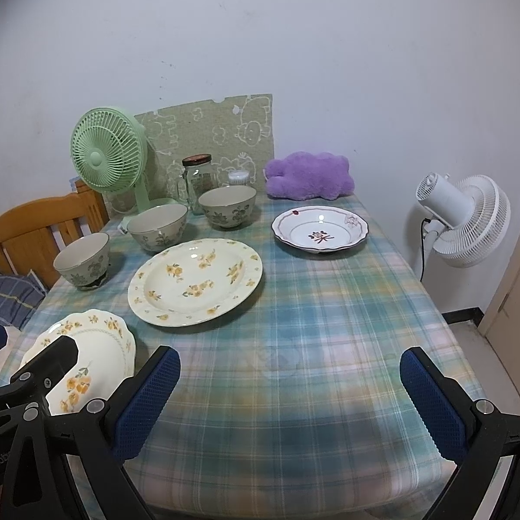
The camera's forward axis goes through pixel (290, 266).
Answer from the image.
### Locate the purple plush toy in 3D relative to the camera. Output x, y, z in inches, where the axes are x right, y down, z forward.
(1.3, -9.5, 25.2)

